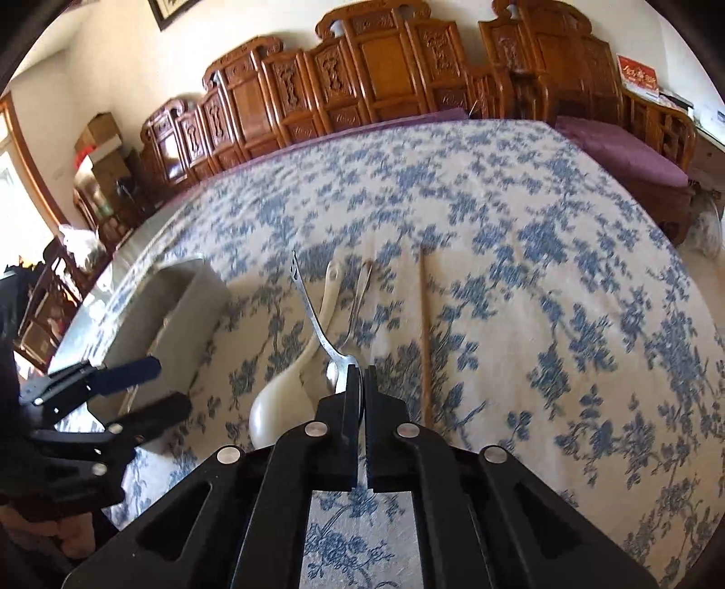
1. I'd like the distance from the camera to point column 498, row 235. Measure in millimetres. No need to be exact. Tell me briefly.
Roughly 239 millimeters.
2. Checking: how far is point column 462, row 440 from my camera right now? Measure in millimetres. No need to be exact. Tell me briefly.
About 141 millimeters from the camera.
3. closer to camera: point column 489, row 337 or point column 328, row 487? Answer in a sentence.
Point column 328, row 487 is closer.
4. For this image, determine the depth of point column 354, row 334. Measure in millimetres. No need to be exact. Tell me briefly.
Around 213 millimeters.
